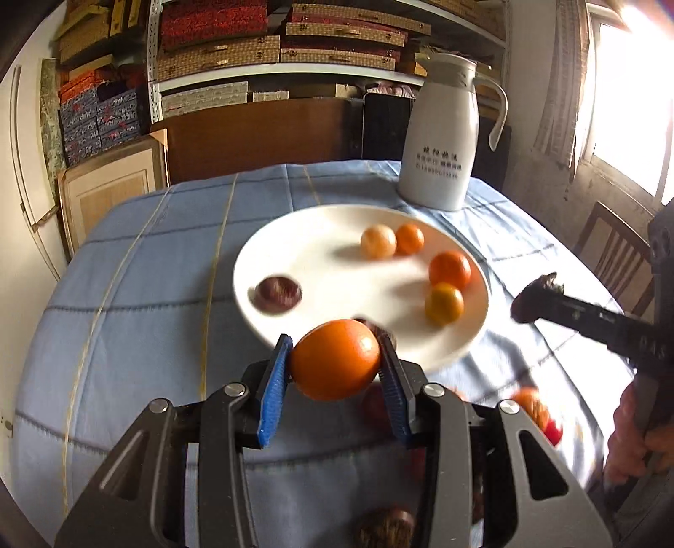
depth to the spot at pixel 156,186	864 millimeters
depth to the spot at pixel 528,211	1204 millimeters
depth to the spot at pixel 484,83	301 millimeters
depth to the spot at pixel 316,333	109 millimeters
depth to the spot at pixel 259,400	72 millimeters
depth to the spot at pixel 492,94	1007 millimeters
